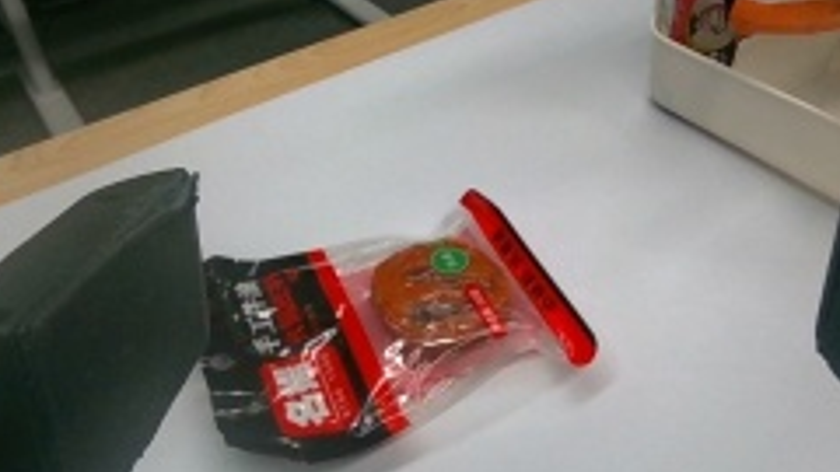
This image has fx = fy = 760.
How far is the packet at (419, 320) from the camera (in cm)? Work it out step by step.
Real size ≈ 15.1 cm
Edge pixels: (203, 374), (556, 287)
Apparent size = √((556 − 203)² + (374 − 287)²) = 364 px
Distance = focal length × real size / apparent size = 760 × 15.1 / 364 = 31.5 cm
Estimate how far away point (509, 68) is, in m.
0.505
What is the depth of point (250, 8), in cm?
197.4
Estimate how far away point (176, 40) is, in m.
1.846
